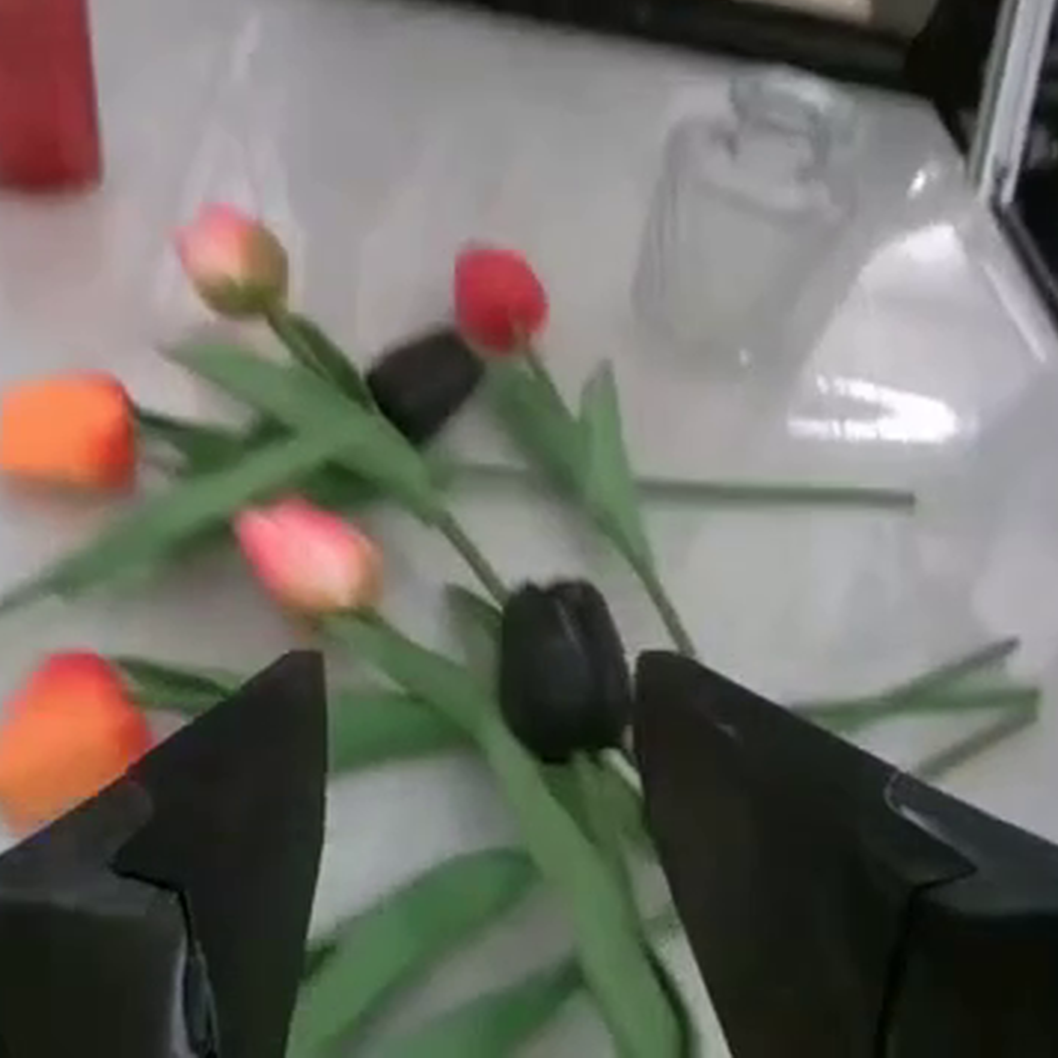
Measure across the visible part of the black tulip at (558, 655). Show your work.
True size ≈ 4.3 cm
Opposite edges: (549, 586), (573, 754)
Apparent size = √((573 - 549)² + (754 - 586)²) = 170 px
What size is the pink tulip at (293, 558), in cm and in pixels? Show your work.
True size ≈ 3.4 cm
Opposite edges: (251, 566), (371, 546)
Apparent size = √((371 - 251)² + (566 - 546)²) = 122 px
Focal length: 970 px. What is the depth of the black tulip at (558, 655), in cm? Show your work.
Distance = focal length × true size / apparent size = 970 × 4.3 / 170 = 24.5 cm
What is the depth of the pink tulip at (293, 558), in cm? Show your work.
Distance = focal length × true size / apparent size = 970 × 3.4 / 122 = 27.0 cm
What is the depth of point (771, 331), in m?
0.391
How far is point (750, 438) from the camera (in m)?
0.372
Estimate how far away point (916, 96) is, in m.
0.596
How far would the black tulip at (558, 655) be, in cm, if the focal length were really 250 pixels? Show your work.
Distance = focal length × true size / apparent size = 250 × 4.3 / 170 = 6.3 cm
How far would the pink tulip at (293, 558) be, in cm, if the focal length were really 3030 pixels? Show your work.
Distance = focal length × true size / apparent size = 3030 × 3.4 / 122 = 84.4 cm
